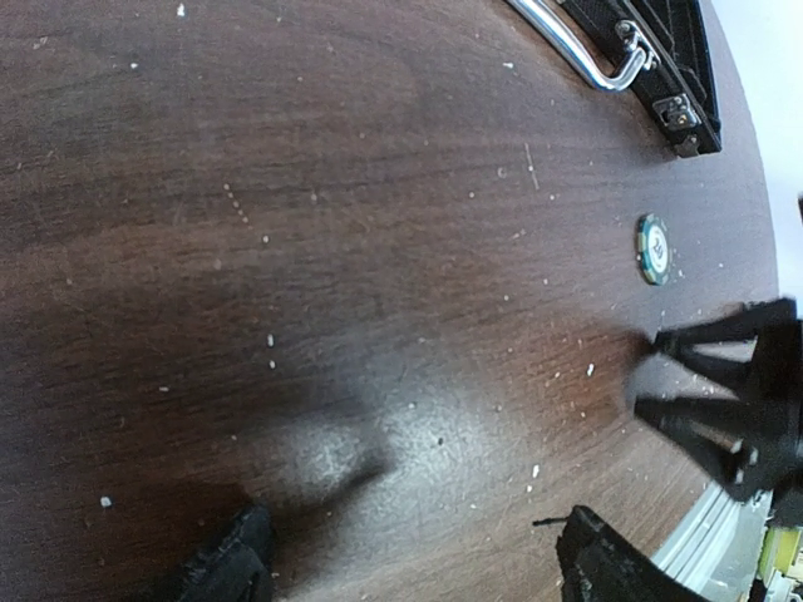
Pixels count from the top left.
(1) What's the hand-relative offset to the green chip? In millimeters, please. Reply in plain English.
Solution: Approximately 133 mm to the right, 41 mm up and 146 mm forward.
